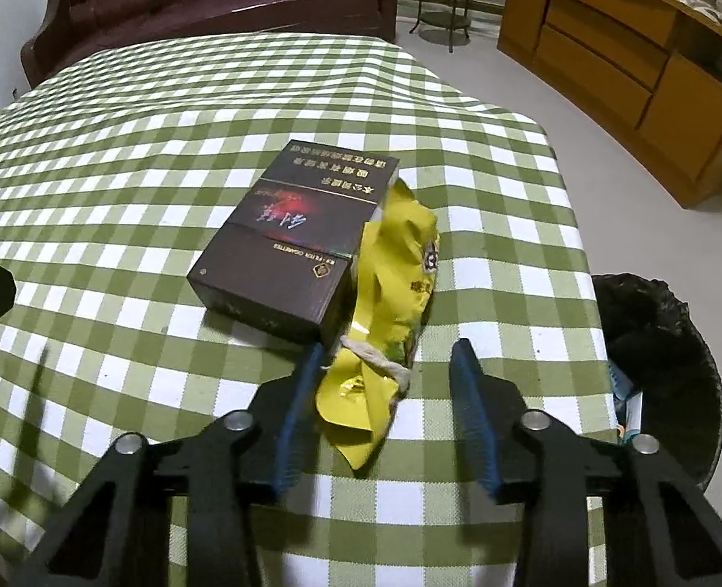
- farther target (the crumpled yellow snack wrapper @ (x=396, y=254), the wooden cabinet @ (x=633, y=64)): the wooden cabinet
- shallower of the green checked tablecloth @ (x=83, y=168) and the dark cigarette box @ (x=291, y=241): the dark cigarette box
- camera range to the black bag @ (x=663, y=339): 255 mm
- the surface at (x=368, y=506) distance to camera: 103 mm
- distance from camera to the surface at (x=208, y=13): 1189 mm
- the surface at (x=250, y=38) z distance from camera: 356 mm
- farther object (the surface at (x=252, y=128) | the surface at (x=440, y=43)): the surface at (x=440, y=43)
